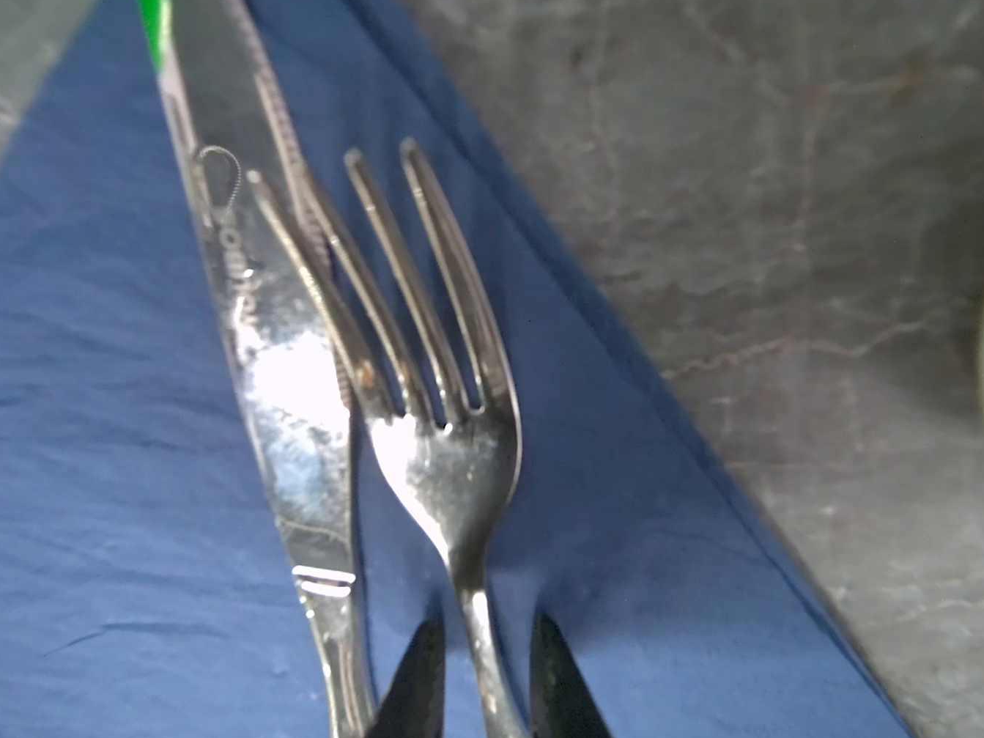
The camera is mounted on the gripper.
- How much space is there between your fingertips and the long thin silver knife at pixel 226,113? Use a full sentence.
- The long thin silver knife sits 91 mm from the gripper's fingertips.
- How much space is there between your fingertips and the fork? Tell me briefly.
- The fork sits 42 mm from the gripper's fingertips.
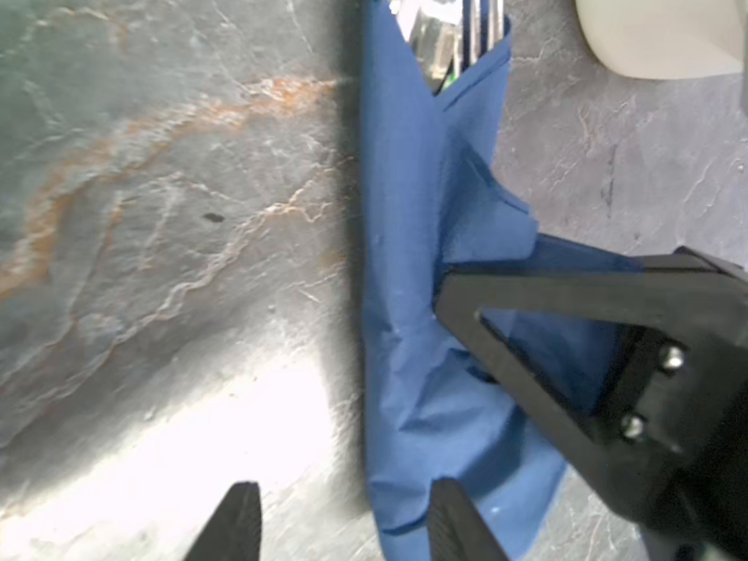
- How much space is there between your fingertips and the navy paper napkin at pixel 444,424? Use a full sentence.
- The navy paper napkin sits 61 mm from the gripper's fingertips.
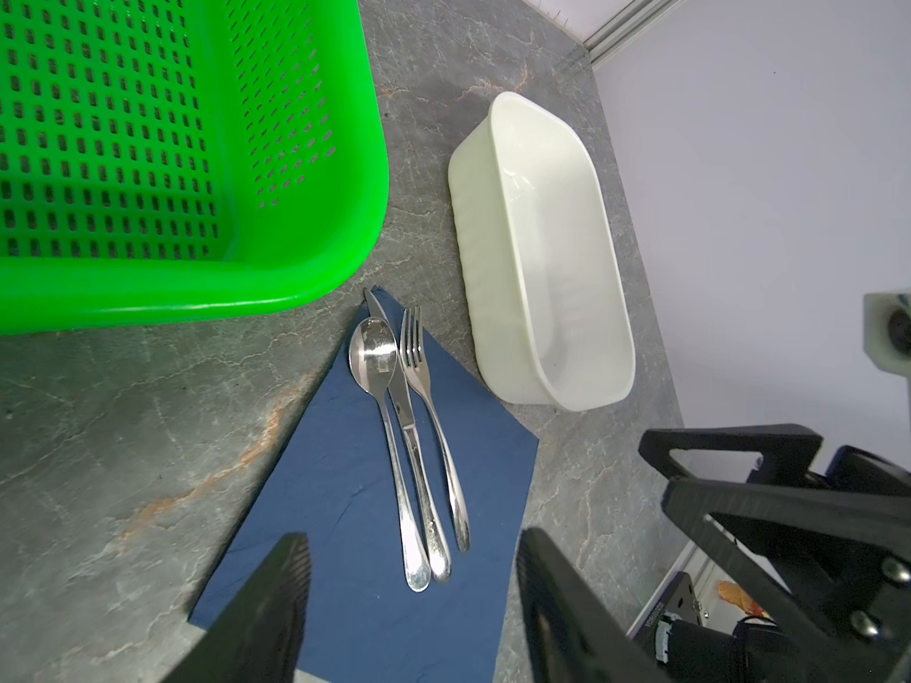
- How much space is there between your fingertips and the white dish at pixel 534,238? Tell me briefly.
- The white dish sits 378 mm from the gripper's fingertips.
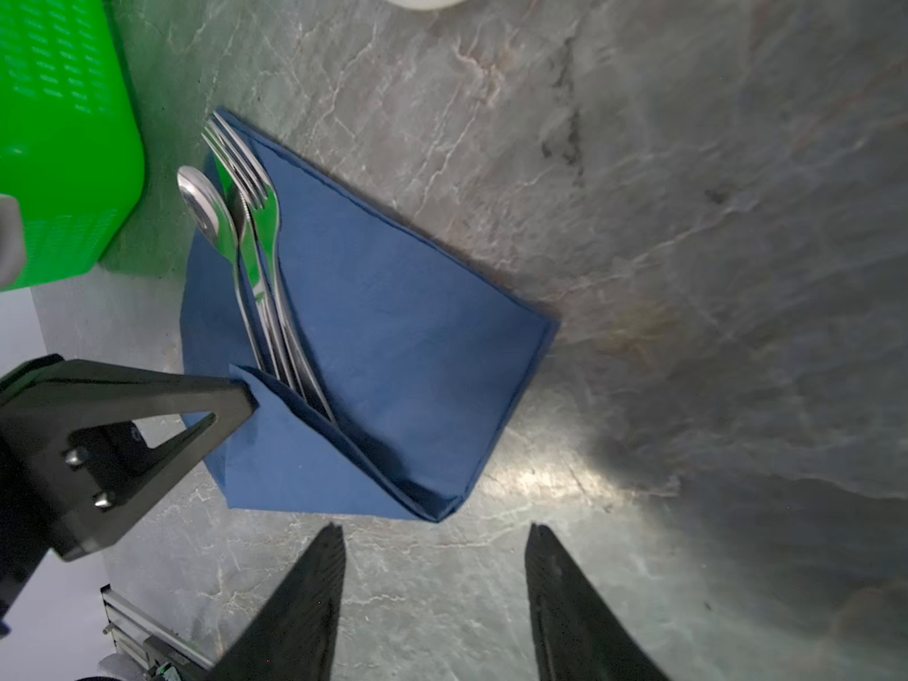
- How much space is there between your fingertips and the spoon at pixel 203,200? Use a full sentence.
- The spoon at pixel 203,200 sits 190 mm from the gripper's fingertips.
